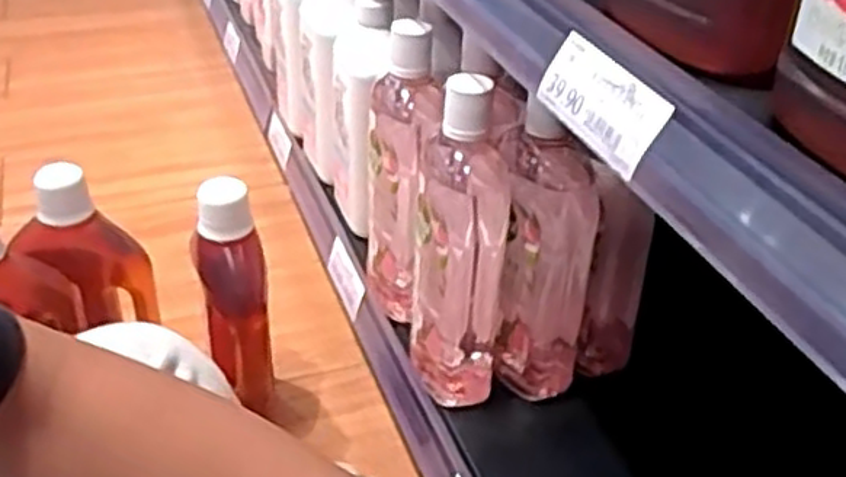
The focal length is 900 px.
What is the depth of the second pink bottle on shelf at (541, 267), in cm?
69.9
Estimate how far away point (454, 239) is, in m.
0.645
